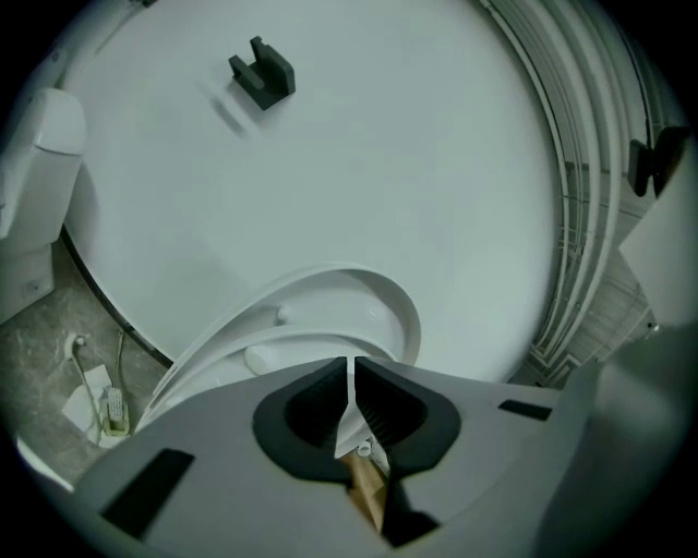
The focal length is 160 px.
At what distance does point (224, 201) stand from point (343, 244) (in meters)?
0.329

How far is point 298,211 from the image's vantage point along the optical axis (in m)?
0.384

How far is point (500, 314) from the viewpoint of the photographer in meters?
0.602

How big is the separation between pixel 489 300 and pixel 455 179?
0.488 m

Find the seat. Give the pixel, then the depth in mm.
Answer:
(365,306), 278 mm

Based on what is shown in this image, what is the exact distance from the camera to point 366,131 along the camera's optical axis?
346 mm

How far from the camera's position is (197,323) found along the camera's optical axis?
0.383m

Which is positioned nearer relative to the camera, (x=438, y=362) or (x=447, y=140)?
(x=447, y=140)

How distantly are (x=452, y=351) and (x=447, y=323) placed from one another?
0.155 metres

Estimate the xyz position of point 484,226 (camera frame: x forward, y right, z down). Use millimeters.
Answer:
(505, 520, -200)

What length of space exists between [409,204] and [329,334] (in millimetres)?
408

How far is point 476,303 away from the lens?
52.9 cm

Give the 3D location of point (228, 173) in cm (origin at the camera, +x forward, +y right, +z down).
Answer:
(31.7, -29.6, -26.2)

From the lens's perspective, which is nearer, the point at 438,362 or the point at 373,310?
the point at 373,310

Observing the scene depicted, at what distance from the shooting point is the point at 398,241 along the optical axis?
1.511 feet

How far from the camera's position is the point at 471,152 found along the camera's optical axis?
0.415 meters

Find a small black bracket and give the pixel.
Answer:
(263, 73)

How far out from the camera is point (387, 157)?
38.3 cm

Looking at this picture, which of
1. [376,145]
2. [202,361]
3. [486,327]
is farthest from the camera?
[486,327]
